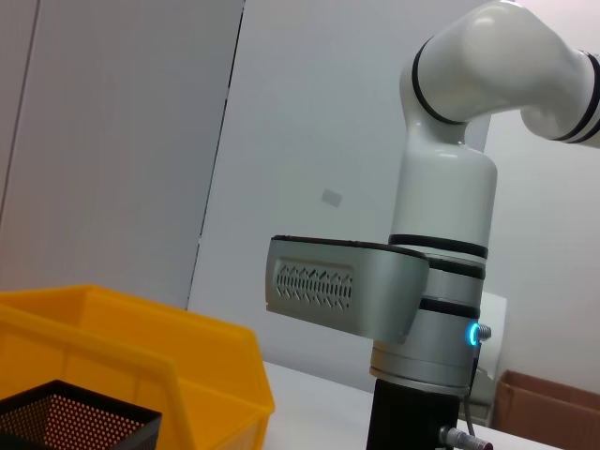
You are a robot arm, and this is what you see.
[request] Give the depth of the spot at (x=572, y=164) relative to the camera. (Unit: metres)
[reply] 2.018 meters
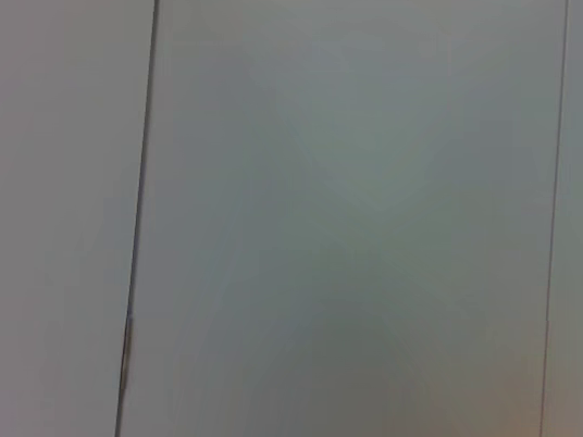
[request] Give the depth of the spot at (x=350, y=315) relative to the camera. (Unit: metres)
[reply] 0.496 meters
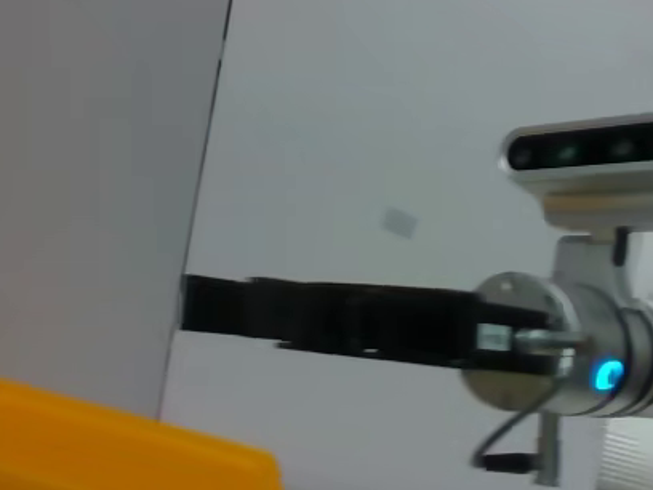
[request] Give the depth of the spot at (x=295, y=354) relative to the camera. (Unit: metres)
[reply] 0.894 meters
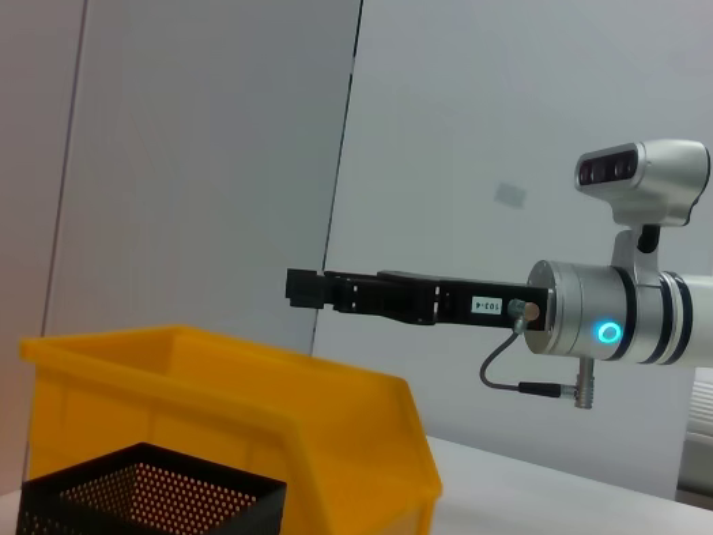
[request] Give the depth of the spot at (x=381, y=368) relative to the camera. (Unit: metres)
[reply] 0.916 meters
